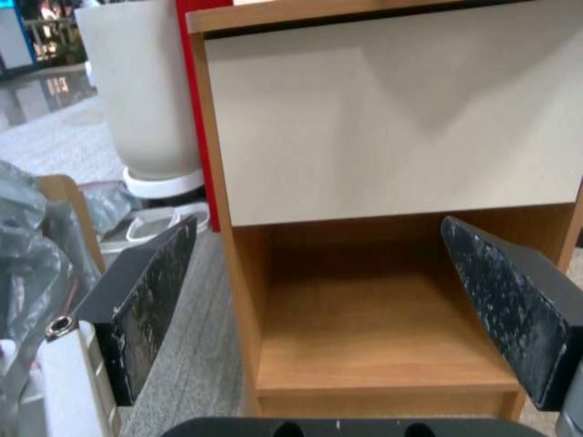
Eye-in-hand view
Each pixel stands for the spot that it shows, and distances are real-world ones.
**What is the Euclidean distance between point column 339, row 125 and point column 551, row 122? Roughly is fine.**
193 mm

**Estimate the true distance between point column 194, row 85 and point column 310, row 265. Roughly is fine.**
445 mm

**How far away does point column 551, row 122 sit from the point where this was shot? Roughly is fine.**
269 mm

**farther from camera: point column 159, row 251 than point column 194, row 85?**
no

**Along the viewing direction, how far away is point column 310, row 265? Roughly is fine.**
618 mm

**Which is farther out, point column 339, row 125 or point column 245, row 356?**
point column 245, row 356

